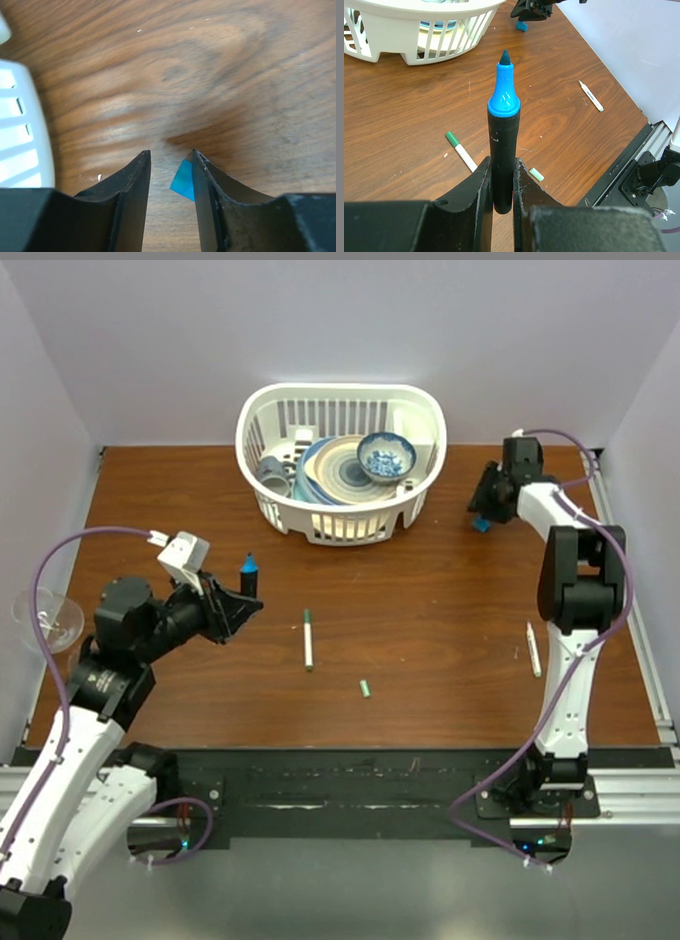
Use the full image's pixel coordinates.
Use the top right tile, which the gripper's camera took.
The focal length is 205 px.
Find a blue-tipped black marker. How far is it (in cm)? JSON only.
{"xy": [503, 134], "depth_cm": 9.9}
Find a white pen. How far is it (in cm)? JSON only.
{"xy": [590, 96], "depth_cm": 60.8}
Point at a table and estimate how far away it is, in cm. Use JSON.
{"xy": [402, 110], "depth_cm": 35.9}
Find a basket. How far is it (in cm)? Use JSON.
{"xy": [428, 11], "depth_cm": 28.0}
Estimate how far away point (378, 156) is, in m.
0.315
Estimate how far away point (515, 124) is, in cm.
9.9
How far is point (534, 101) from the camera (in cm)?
50.5
